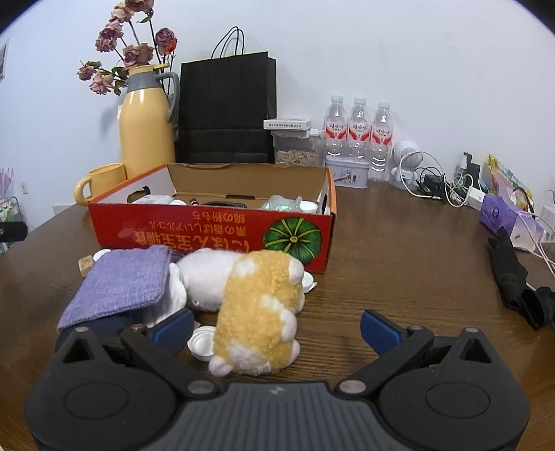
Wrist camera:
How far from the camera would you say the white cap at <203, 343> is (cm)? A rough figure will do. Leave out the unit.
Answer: 17
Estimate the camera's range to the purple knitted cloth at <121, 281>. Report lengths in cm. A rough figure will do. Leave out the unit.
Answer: 17
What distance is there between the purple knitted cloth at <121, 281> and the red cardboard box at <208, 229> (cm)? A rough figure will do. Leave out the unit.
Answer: 12
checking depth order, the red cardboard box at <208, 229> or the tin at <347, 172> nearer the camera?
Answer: red cardboard box
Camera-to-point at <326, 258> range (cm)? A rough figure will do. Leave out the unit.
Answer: 26
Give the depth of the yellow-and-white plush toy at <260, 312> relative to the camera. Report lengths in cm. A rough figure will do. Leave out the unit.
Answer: 15
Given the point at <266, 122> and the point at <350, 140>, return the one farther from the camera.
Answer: point at <350, 140>
